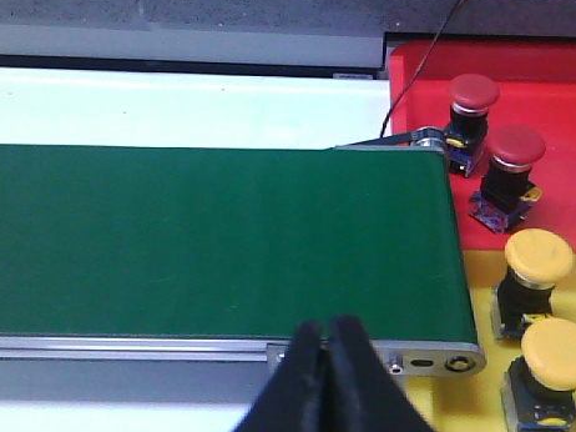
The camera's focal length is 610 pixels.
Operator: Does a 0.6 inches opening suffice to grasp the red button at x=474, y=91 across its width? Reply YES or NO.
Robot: NO.
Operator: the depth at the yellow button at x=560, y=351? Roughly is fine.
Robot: 12 inches.
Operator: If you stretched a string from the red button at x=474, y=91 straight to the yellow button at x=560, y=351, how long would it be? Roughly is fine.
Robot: 9 inches.
